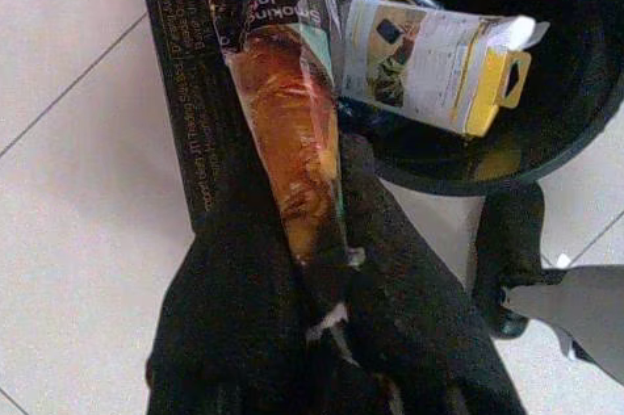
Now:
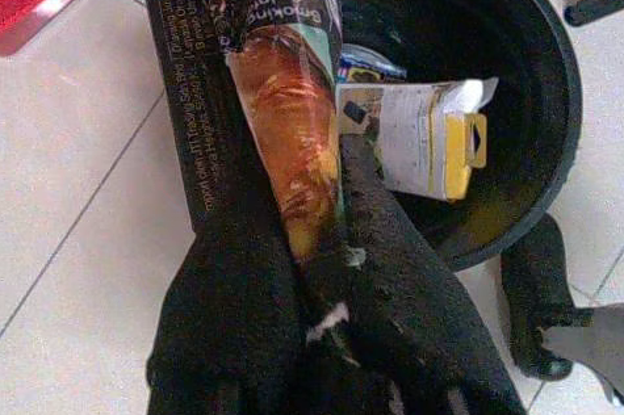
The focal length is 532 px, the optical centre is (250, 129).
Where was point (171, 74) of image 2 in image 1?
on the gripper
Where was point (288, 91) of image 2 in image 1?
moved
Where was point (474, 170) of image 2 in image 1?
[503, 109]
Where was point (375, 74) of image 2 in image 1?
[412, 2]
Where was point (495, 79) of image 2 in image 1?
[547, 23]
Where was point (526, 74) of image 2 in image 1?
[583, 22]
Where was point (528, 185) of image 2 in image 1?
[559, 132]
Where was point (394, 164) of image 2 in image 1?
[418, 92]
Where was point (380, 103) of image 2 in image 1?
[419, 25]
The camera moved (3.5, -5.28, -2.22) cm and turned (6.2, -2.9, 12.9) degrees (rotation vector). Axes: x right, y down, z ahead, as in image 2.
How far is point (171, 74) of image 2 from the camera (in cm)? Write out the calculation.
In image 1: it moves with the camera, so can't triangulate
Depth by eye ≈ 13.1 cm
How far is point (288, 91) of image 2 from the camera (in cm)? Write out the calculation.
In image 1: it moved, so can't triangulate
Depth by eye ≈ 7.2 cm
